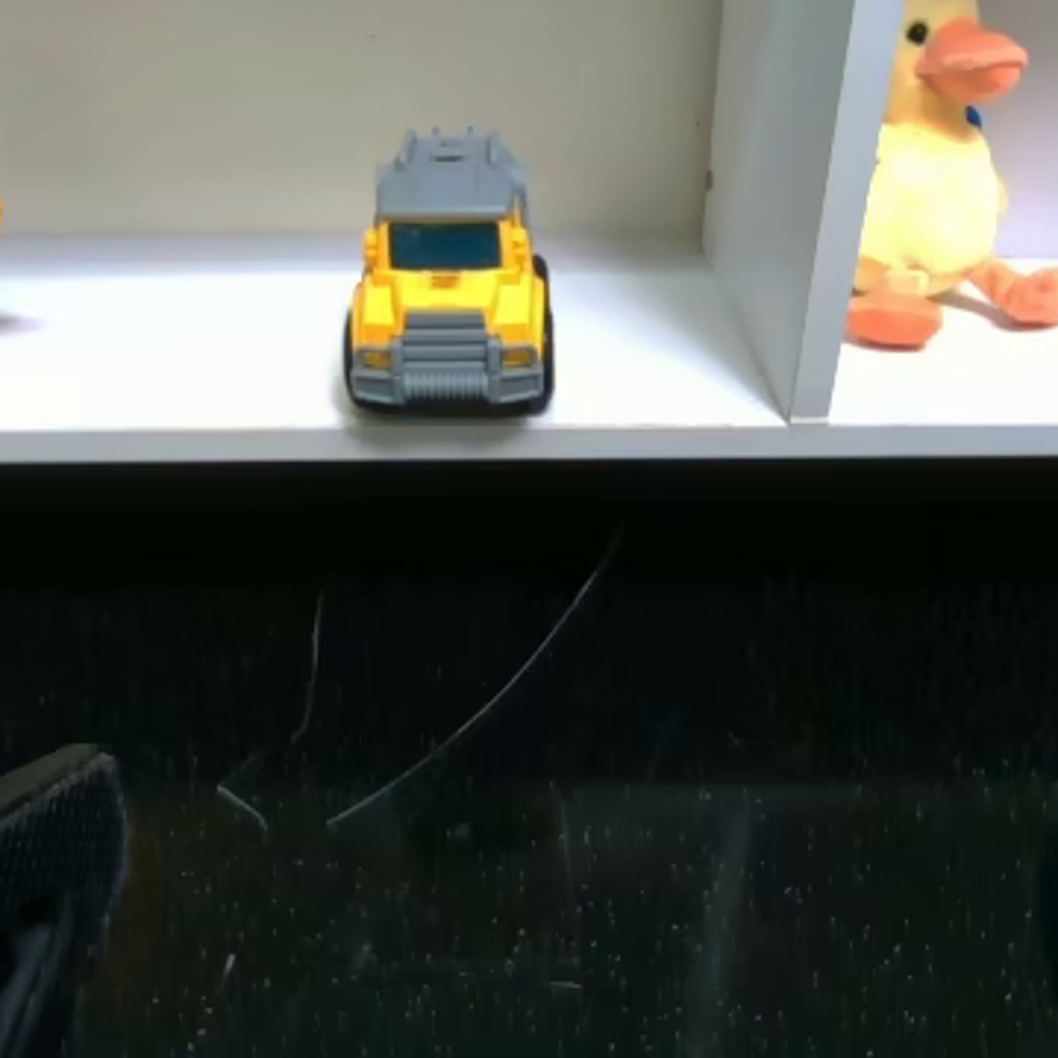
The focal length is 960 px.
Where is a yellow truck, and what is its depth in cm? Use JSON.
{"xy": [448, 348], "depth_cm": 26.7}
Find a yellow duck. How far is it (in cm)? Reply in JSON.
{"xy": [938, 192], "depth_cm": 33.7}
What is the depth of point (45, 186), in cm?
44.0
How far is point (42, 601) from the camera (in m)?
0.373
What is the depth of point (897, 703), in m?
0.322
